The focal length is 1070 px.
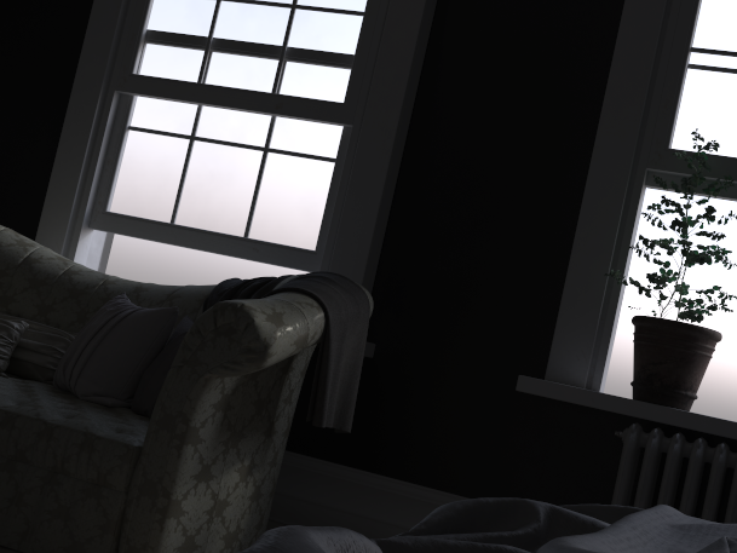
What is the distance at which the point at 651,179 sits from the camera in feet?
15.1

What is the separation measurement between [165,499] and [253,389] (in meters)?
0.49

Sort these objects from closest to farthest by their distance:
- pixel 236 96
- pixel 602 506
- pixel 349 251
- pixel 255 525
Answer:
pixel 602 506, pixel 255 525, pixel 349 251, pixel 236 96

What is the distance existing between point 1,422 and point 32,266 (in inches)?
57.0

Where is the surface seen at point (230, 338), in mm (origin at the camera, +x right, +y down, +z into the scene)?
(-431, 195, 3414)

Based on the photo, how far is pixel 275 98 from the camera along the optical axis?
531cm

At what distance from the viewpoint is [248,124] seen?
17.8 feet

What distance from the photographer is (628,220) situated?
4.56 metres

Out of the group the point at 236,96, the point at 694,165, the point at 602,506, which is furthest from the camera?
the point at 236,96

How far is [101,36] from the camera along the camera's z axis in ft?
18.7

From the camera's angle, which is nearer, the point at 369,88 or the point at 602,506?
the point at 602,506

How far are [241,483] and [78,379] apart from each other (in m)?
0.90

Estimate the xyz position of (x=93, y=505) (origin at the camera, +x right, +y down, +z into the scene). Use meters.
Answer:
(-0.88, 0.74, 3.53)

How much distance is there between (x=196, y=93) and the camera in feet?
18.0

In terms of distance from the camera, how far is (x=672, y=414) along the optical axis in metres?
4.20

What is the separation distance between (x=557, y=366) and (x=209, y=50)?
2415 mm

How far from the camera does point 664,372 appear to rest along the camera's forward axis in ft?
13.9

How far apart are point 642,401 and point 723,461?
417mm

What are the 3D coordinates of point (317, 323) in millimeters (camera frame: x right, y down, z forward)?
(-169, 159, 3622)

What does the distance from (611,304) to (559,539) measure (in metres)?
3.50

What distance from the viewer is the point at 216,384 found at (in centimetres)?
346

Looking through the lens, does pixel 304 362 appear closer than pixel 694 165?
Yes

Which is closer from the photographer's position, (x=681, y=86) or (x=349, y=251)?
(x=681, y=86)
